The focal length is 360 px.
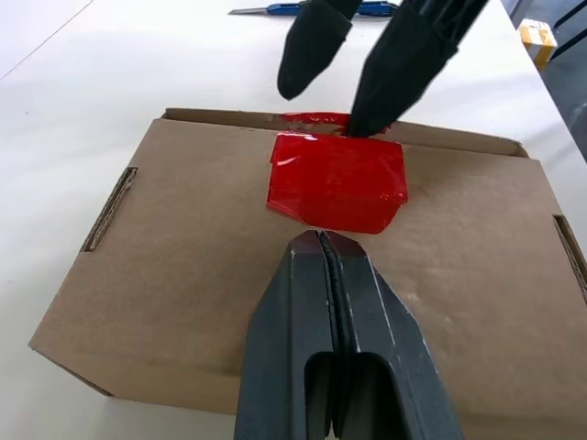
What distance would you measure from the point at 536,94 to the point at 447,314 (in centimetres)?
30.3

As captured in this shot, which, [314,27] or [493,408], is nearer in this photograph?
[493,408]

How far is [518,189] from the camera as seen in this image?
4.90 inches

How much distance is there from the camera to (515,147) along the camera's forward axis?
5.77 inches

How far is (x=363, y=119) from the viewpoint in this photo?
13.1 cm

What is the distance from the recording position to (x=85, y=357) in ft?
0.283

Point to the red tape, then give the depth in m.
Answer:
[337,181], 0.110 m

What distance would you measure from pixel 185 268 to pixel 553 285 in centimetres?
10.3

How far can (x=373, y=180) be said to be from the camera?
4.33 inches

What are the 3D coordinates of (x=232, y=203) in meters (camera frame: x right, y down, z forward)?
(-0.019, -0.006, 0.115)

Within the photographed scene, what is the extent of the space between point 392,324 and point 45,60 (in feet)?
1.304

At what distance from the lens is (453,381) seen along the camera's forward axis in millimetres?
83

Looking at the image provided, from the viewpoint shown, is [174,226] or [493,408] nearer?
[493,408]

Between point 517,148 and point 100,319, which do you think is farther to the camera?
point 517,148

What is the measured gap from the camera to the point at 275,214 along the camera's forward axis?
114mm

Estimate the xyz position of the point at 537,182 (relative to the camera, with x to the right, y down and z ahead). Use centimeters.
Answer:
(8.7, -1.4, 12.8)

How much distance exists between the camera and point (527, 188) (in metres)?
0.125

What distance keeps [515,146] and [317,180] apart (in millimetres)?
93
